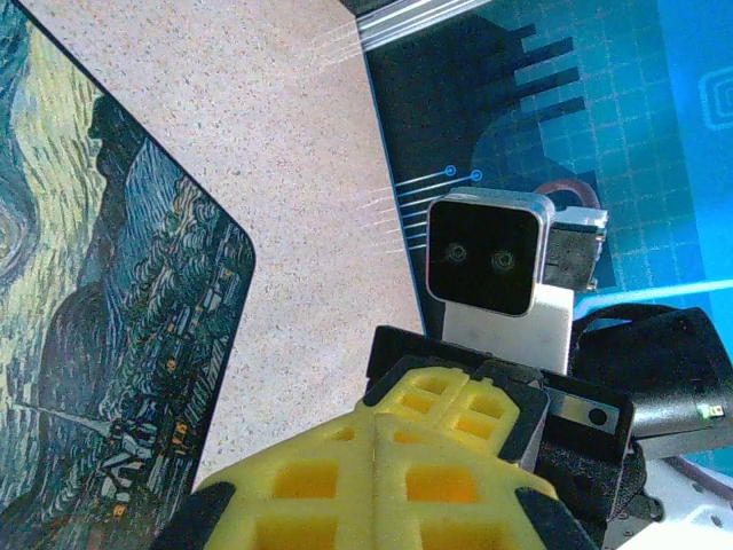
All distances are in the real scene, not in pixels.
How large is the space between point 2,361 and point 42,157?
0.198ft

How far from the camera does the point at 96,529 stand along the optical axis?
127 millimetres

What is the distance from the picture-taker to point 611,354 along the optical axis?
218mm

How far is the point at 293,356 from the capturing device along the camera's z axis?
0.384 meters

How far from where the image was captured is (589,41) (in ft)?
2.069

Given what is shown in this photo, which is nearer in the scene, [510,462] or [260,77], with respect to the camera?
[510,462]

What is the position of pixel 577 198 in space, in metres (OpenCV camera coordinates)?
(0.315, -0.113, 0.660)

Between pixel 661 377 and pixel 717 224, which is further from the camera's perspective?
pixel 717 224

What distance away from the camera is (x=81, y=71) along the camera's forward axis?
0.490ft

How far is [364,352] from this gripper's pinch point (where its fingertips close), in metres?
0.425

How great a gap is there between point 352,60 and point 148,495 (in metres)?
0.649

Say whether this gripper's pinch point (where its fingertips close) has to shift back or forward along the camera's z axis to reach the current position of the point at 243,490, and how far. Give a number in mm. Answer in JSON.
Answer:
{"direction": "back", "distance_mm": 32}

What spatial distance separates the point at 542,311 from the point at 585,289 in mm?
17

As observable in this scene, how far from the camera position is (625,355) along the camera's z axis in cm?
21.4

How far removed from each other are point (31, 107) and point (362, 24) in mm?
688

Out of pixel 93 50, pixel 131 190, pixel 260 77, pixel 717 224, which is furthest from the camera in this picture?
pixel 717 224

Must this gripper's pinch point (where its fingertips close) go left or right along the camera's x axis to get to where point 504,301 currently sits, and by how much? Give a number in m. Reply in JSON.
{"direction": "right", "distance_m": 0.049}

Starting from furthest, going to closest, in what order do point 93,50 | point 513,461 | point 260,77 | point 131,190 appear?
point 260,77 → point 93,50 → point 131,190 → point 513,461

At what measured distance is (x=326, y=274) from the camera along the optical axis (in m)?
0.467

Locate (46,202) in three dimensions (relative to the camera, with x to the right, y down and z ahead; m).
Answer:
(-0.095, -0.021, 0.131)

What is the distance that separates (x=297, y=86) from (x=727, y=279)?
61.6 cm

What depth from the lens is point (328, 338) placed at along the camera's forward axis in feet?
1.458

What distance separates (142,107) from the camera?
0.281 m

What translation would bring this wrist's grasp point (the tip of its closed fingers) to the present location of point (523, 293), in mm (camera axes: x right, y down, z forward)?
(55, -27, 66)

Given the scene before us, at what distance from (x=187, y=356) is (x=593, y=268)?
15.3 cm

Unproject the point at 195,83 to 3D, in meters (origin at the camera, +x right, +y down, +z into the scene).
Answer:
(-0.128, -0.143, 0.330)
